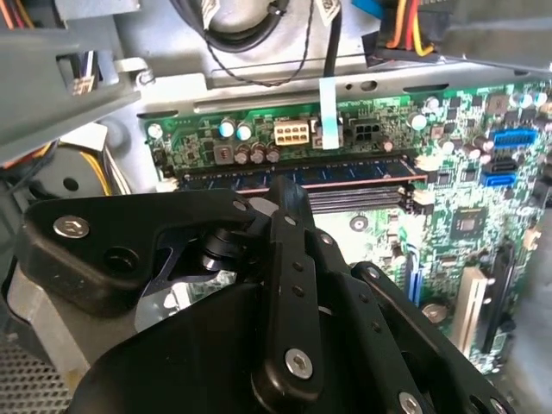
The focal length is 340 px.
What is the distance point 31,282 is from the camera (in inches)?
2.59

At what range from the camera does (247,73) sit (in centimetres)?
19.2

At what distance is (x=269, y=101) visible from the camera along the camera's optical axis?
19.6cm

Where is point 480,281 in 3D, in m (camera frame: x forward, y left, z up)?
(0.226, -0.137, -0.050)

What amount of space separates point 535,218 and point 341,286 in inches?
7.75

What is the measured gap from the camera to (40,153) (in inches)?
6.62

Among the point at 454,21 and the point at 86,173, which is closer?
the point at 454,21

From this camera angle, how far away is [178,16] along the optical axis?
0.595 feet

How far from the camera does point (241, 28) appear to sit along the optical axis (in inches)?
7.29

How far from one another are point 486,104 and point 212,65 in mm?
153

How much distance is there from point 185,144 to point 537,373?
0.291 m

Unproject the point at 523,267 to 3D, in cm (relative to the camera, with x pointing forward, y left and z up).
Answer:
(23.8, -17.4, -4.3)

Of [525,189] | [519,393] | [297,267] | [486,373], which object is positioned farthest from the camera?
[486,373]

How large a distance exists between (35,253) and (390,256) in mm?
214

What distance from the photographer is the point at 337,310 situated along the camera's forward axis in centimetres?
8.8

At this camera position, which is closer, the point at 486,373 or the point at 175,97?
the point at 175,97

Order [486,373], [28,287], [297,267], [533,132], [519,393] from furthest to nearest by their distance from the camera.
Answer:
[486,373] → [519,393] → [533,132] → [297,267] → [28,287]

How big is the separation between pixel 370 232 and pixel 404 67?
0.336 ft

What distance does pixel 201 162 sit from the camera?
205mm

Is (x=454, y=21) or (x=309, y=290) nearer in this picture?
(x=309, y=290)

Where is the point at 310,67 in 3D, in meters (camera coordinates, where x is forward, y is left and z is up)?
(0.190, -0.019, 0.078)

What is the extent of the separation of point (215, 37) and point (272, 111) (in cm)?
4.9

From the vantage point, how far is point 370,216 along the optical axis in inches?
8.69
